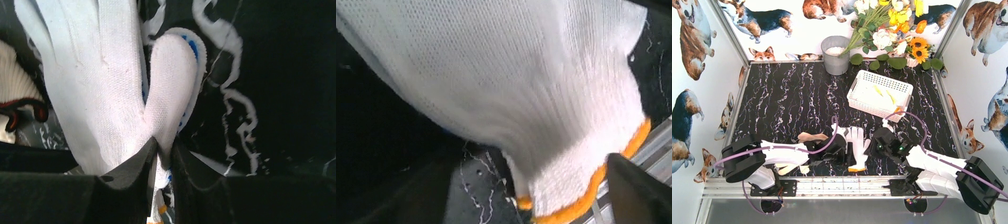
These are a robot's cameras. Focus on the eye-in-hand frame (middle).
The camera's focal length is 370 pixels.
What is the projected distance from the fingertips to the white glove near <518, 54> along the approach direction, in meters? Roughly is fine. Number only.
0.03
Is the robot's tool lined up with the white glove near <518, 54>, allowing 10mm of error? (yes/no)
No.
